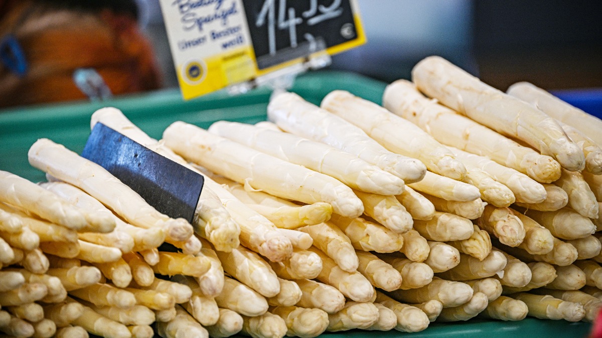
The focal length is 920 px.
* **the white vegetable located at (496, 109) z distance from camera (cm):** 80.1
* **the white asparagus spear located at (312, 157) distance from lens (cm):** 75.4
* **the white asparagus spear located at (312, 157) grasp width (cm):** 2.2
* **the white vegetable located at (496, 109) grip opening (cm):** 3.2
